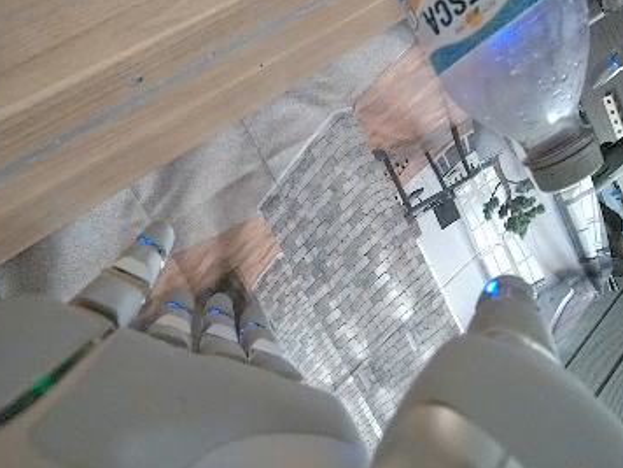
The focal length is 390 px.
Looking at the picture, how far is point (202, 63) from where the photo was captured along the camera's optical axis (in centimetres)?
38.7

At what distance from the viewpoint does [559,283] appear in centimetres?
104.5

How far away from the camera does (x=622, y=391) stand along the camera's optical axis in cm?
163.8

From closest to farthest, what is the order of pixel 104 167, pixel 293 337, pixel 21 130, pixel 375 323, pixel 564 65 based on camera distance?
pixel 564 65 → pixel 21 130 → pixel 104 167 → pixel 293 337 → pixel 375 323

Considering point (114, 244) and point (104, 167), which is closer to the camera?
point (104, 167)

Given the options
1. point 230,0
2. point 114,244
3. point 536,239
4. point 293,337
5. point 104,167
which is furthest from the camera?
point 536,239

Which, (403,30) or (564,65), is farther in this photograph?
(403,30)

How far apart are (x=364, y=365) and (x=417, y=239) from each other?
0.903 feet

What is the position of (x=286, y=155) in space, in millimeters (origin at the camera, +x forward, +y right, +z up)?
(724, -48, 132)

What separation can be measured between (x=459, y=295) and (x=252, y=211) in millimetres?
512

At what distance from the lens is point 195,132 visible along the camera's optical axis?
0.566m

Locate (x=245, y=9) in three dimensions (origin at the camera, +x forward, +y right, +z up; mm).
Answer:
(351, -58, 179)

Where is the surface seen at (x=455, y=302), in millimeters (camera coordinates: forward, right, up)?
(877, 327, -145)

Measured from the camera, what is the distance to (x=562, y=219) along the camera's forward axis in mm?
1068

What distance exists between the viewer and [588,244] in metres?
1.085

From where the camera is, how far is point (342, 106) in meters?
0.790

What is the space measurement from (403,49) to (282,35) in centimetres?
49.2

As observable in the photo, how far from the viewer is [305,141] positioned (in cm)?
74.6

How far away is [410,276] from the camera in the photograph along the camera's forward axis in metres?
0.821

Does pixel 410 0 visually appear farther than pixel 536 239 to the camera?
No

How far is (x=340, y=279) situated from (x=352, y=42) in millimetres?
390

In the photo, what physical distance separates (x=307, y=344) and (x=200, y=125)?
0.389 meters

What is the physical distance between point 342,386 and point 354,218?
30.3 cm
